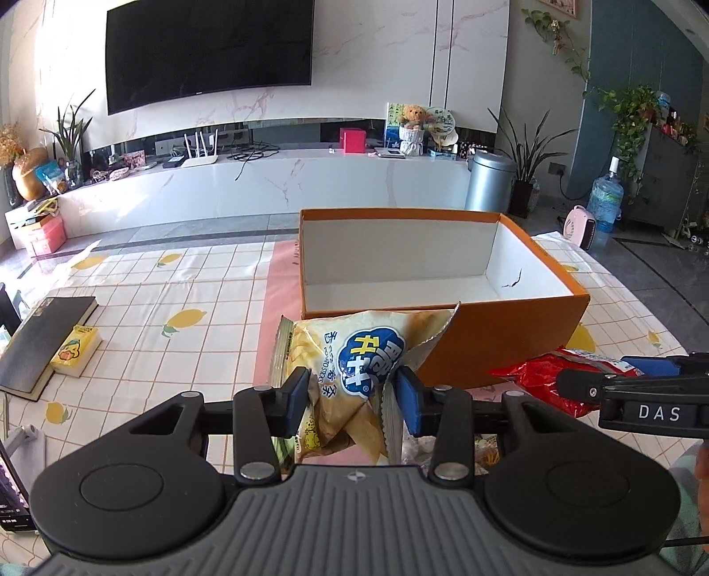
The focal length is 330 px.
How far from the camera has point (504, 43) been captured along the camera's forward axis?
1432 mm

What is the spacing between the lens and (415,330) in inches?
5.80

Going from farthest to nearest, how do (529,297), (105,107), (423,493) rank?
(105,107), (529,297), (423,493)

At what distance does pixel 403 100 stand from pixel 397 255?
1.60m

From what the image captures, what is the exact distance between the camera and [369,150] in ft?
5.74

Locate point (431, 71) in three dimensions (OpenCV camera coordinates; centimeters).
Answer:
(43.4, -128.9, 154.2)

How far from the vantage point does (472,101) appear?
1.67 metres

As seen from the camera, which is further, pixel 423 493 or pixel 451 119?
pixel 451 119

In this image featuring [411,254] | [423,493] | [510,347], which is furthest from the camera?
[411,254]

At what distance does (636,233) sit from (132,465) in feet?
10.72

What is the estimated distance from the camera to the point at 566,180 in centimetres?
207.1

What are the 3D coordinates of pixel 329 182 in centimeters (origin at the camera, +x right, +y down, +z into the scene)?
(-13.8, -58.8, 163.9)

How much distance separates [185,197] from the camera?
1528 millimetres

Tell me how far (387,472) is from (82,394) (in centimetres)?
39.2

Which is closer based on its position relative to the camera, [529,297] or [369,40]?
[529,297]

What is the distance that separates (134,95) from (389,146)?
59.72 inches

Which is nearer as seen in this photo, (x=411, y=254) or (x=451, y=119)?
(x=411, y=254)

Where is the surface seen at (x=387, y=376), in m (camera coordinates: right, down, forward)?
(0.014, 0.034, 0.138)

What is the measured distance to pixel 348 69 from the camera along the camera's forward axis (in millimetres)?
1495

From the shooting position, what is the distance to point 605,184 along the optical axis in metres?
1.78

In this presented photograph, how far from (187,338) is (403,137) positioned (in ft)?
5.49

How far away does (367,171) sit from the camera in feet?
5.36

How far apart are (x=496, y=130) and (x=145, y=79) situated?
211.2cm
